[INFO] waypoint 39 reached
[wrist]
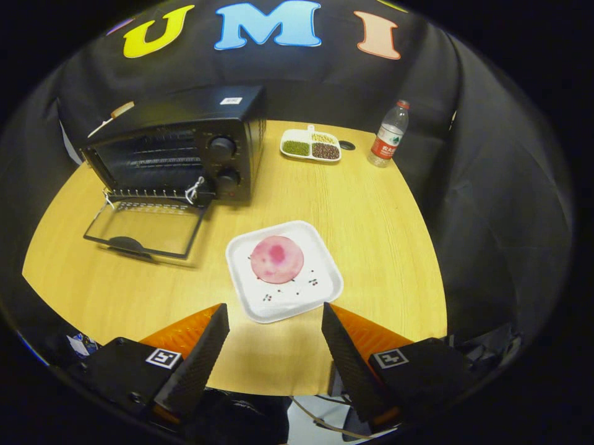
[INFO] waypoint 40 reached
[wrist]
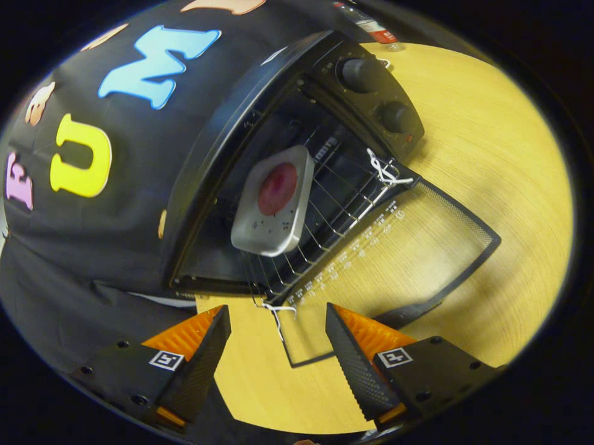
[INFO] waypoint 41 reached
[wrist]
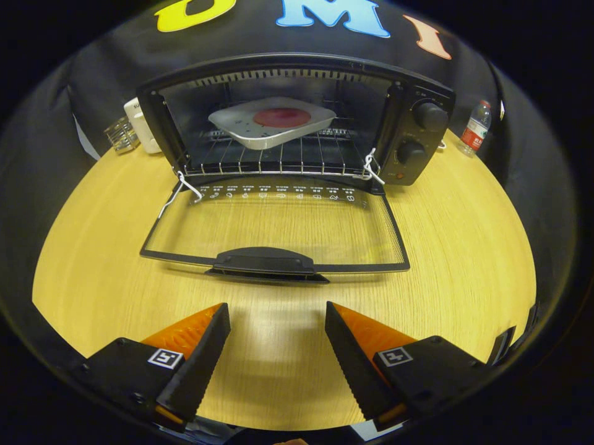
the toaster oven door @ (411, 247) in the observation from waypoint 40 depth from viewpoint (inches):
7.2
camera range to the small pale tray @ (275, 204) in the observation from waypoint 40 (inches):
10.3
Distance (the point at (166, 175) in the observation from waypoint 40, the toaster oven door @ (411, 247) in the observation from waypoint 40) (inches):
24.9
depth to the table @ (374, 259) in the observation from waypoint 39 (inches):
12.3
